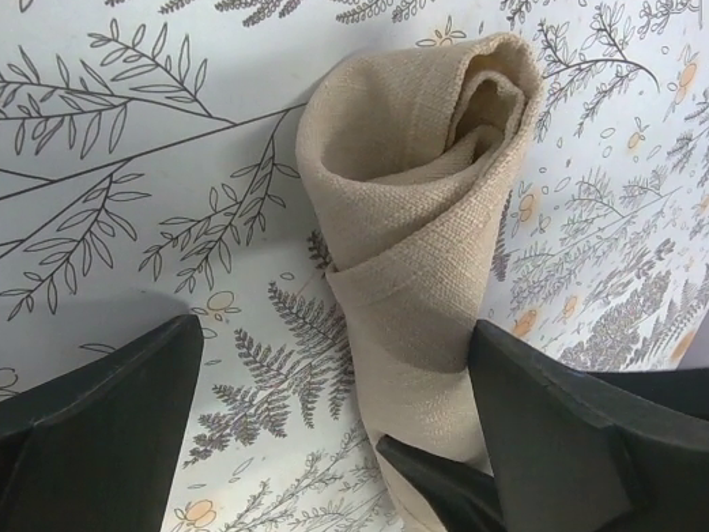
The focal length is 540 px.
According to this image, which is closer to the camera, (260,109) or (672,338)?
(260,109)

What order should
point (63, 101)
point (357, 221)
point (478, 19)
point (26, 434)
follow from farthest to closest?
point (478, 19)
point (357, 221)
point (63, 101)
point (26, 434)

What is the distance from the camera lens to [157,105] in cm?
11.5

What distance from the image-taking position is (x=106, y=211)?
119mm

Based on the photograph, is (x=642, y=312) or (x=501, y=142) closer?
(x=501, y=142)

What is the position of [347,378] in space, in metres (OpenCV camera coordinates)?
(-0.003, 0.044, 0.210)

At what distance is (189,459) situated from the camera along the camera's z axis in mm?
177

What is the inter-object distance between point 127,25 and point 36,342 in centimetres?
7.6

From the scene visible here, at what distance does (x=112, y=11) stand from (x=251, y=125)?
0.131 feet

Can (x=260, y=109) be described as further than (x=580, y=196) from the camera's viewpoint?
No

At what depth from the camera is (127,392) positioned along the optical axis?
0.322 ft

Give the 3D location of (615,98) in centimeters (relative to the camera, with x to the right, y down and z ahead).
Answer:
(11.3, -7.2, 23.2)

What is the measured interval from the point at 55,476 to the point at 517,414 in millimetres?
84

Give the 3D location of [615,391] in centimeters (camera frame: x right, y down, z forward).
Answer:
(4.6, 2.2, 9.4)

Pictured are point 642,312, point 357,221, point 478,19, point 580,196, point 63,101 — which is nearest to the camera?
point 63,101

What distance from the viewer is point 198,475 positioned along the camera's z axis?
7.21 inches

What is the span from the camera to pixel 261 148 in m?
0.14

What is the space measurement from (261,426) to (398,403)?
0.05 m

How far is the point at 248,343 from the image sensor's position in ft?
0.55

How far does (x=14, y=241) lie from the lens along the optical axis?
11.0 cm

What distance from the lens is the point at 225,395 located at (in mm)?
172

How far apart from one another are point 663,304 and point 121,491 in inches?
17.23

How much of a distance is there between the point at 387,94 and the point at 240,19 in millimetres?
40
